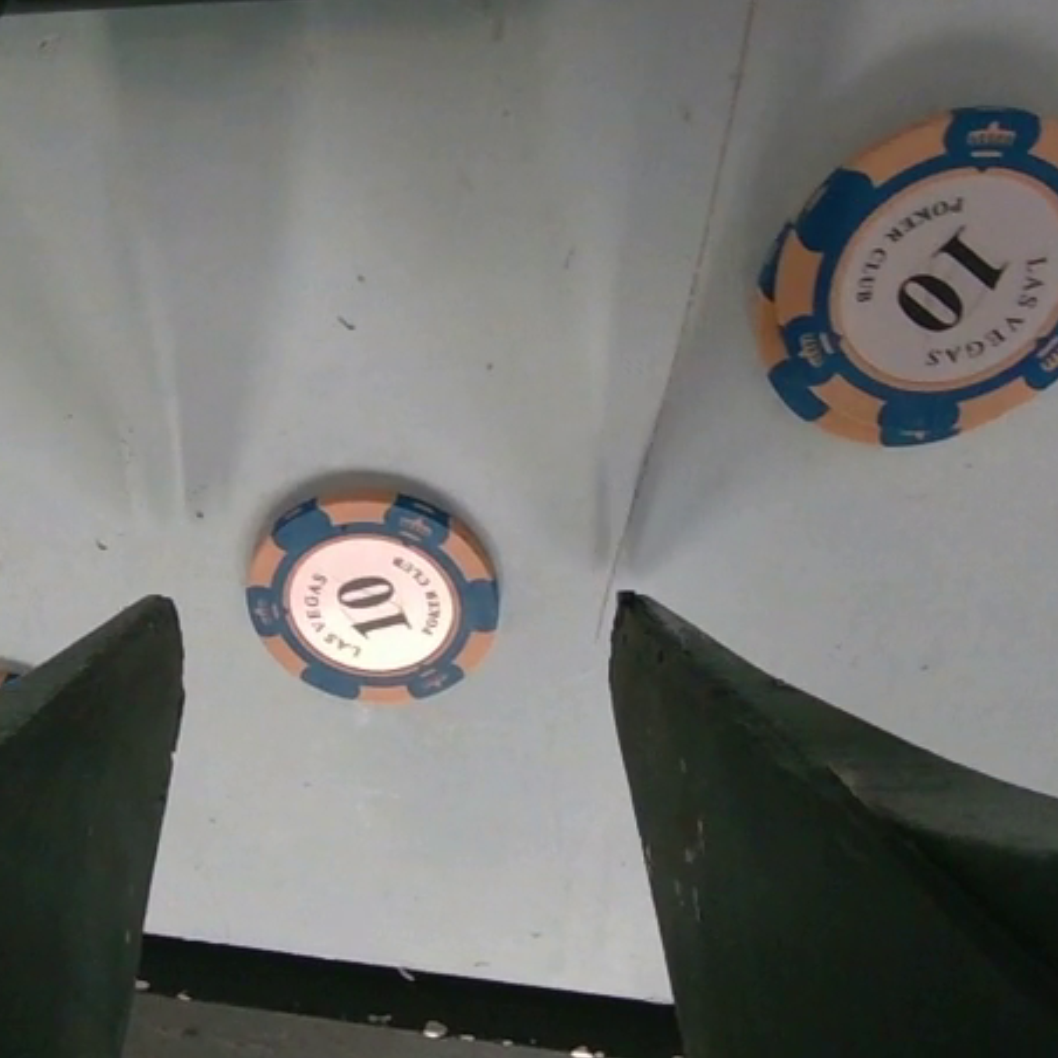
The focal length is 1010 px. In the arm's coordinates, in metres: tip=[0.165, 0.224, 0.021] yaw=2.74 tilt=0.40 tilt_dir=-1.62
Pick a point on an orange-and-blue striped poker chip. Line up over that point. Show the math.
Orange-and-blue striped poker chip: pixel (373, 591)
Where the gripper would land: (405, 582)
Offset right in the picture ≈ -0.006 m
Offset up in the picture ≈ -0.002 m
Picture right, in the arm's axes = (cos(yaw), sin(yaw)) = (cos(2.74), sin(2.74)) = (-0.920, 0.391)
Picture up, in the arm's axes = (-sin(yaw), cos(yaw)) = (-0.391, -0.920)
Move = offset right × picture right + offset up × picture up = -0.006 × (-0.920, 0.391) + (-0.002) × (-0.391, -0.920) = (0.006, -0.001) m
Target = tip + move = (0.165, 0.224) + (0.006, -0.001) = (0.171, 0.223) m
Length of the move = √(0.006² + (-0.001)²) = 0.006 m
Lined up before the move (within 0.02 m)? 0.006 < 0.02, so yes
